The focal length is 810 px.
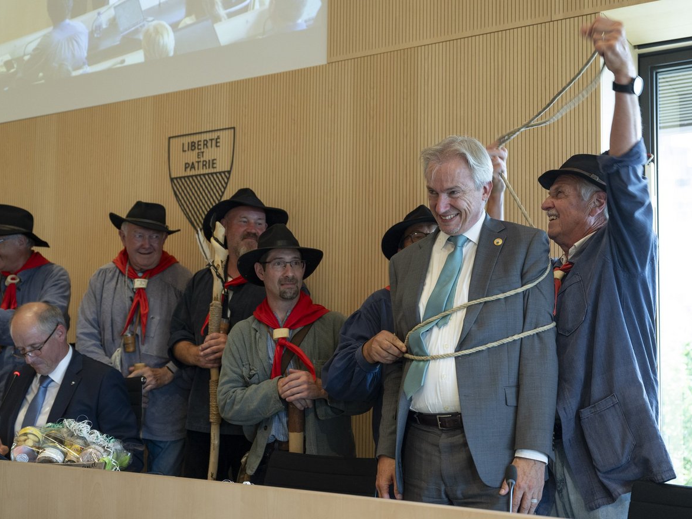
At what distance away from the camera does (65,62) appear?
18.0 ft

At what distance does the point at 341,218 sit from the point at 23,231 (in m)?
1.78

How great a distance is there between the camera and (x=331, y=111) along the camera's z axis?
4.41 meters

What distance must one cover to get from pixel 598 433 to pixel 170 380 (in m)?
2.34

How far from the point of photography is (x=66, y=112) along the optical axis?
5.39 metres

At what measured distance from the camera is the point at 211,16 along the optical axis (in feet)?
16.1

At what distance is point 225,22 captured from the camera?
4.84 m

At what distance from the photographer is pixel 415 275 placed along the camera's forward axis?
2753 millimetres

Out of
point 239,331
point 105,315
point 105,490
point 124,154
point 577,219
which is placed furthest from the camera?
point 124,154

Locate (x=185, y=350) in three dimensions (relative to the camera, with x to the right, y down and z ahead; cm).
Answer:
(-77, 43, 384)

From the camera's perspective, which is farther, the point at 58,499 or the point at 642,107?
the point at 642,107

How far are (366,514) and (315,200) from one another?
2705mm

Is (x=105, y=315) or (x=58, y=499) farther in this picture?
(x=105, y=315)

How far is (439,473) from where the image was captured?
8.13ft

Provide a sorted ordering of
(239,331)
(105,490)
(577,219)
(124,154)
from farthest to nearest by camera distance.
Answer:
(124,154) → (239,331) → (577,219) → (105,490)

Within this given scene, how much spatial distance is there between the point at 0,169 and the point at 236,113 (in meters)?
1.99

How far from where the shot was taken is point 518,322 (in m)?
2.52

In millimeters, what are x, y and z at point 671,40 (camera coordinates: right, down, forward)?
(1524, -1026, 3814)

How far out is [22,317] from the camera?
353cm

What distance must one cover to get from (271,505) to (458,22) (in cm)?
283

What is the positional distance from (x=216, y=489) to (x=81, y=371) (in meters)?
1.65

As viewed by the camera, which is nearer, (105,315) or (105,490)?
(105,490)

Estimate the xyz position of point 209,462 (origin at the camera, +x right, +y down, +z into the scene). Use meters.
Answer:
(-0.64, 0.95, 3.76)
